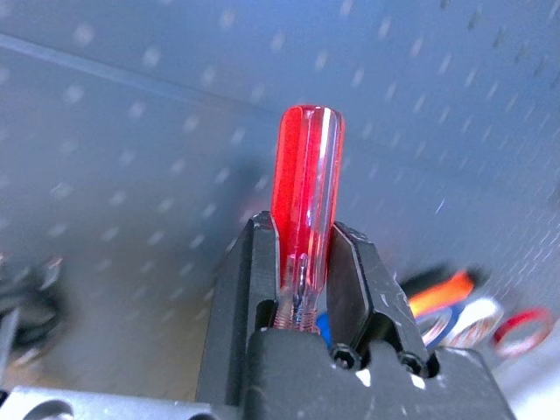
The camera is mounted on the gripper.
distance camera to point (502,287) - 431 mm
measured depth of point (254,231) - 102 mm
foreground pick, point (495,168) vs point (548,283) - point (495,168)
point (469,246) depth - 334 mm
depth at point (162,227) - 194 mm
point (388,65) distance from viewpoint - 184 mm
